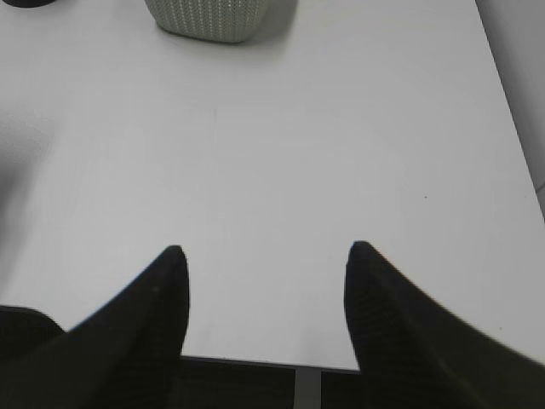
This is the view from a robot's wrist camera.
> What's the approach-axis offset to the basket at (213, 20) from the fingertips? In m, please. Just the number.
0.382
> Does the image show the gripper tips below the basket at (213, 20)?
yes
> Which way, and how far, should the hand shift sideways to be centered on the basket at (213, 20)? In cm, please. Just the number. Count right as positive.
-5.3
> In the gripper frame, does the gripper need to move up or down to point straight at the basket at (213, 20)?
up
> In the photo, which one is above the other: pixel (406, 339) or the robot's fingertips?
the robot's fingertips
